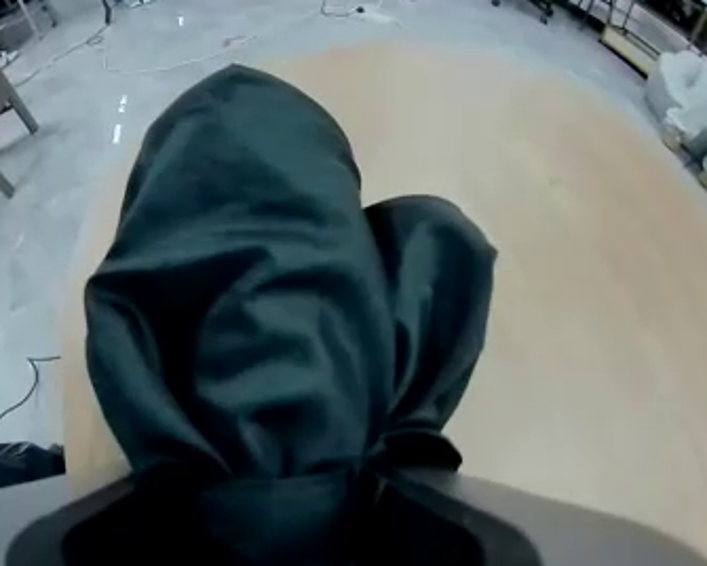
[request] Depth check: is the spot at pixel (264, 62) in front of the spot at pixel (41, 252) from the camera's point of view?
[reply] no
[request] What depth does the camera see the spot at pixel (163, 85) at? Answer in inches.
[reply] 37.5 in
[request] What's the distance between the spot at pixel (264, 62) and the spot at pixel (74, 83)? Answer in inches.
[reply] 36.8 in
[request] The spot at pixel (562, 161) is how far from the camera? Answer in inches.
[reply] 36.2 in
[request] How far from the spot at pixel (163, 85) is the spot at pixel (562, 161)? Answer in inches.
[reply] 54.1 in
